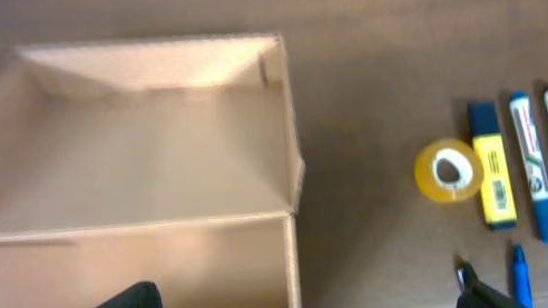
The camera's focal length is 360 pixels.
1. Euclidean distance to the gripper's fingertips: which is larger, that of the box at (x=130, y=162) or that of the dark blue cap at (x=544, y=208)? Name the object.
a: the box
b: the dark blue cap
b: the dark blue cap
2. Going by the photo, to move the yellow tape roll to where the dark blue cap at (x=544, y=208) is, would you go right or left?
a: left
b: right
b: right
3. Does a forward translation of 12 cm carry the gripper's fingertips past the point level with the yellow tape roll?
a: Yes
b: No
b: No
